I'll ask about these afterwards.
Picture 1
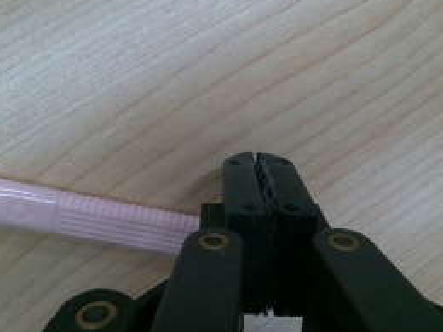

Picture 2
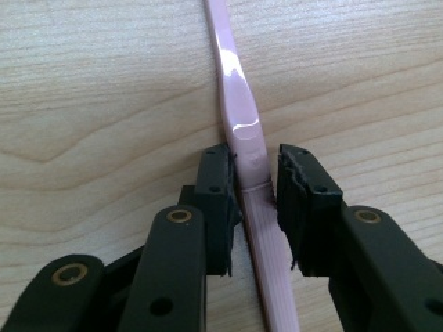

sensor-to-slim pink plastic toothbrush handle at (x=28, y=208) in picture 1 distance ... 10.2 cm
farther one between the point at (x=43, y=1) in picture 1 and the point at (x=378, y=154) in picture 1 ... the point at (x=378, y=154) in picture 1
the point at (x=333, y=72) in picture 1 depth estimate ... 11.4 cm
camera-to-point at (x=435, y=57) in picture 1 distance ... 11.9 cm
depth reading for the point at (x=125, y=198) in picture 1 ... 10.7 cm
